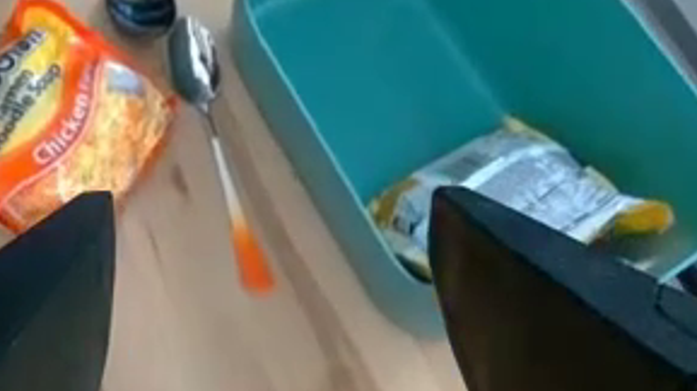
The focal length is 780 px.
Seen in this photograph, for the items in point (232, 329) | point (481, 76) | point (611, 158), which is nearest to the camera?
point (232, 329)

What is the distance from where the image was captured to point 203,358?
43.0cm

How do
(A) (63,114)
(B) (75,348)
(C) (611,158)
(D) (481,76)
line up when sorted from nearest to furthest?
(B) (75,348) < (A) (63,114) < (C) (611,158) < (D) (481,76)

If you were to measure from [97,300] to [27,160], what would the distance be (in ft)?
1.072

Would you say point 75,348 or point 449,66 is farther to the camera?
point 449,66

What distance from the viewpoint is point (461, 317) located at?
0.369ft

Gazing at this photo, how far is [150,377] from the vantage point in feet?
1.370

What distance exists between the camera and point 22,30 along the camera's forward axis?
41.6cm

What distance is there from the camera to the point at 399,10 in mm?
547

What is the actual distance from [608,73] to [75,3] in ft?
1.061

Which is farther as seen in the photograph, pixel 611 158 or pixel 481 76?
pixel 481 76

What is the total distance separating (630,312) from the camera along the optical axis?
80 millimetres

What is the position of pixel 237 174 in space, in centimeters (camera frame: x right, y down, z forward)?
(-6.8, -1.2, 47.2)

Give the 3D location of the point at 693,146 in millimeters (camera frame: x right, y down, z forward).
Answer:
(178, -28, 447)

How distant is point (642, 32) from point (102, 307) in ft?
1.348

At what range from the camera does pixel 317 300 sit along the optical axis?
0.463 metres

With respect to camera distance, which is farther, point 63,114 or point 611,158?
point 611,158

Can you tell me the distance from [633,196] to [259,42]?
0.760ft

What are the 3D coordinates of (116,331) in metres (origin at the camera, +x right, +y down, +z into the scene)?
(-0.125, 0.073, 0.419)

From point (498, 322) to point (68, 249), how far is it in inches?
2.02

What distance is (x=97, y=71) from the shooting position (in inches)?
16.58

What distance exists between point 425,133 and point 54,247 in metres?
0.445

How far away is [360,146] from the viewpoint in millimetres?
502
